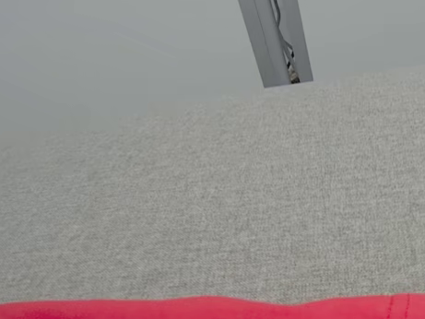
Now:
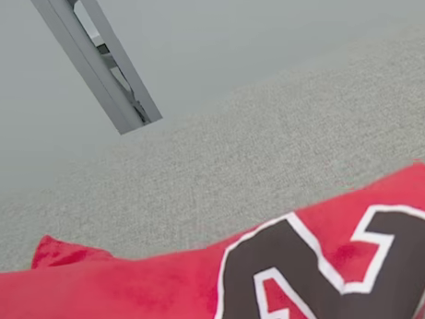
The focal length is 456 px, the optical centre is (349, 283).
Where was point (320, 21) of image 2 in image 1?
out of view
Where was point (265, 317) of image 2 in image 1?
out of view
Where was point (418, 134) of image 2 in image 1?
out of view
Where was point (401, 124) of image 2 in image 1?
out of view
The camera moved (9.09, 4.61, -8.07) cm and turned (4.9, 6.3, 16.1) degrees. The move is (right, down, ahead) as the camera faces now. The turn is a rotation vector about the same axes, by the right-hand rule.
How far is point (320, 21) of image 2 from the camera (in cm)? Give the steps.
In image 1: out of view, so can't triangulate
Depth by eye: about 62.9 cm
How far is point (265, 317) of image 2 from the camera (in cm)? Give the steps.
In image 1: out of view, so can't triangulate
Depth by eye: about 11.6 cm
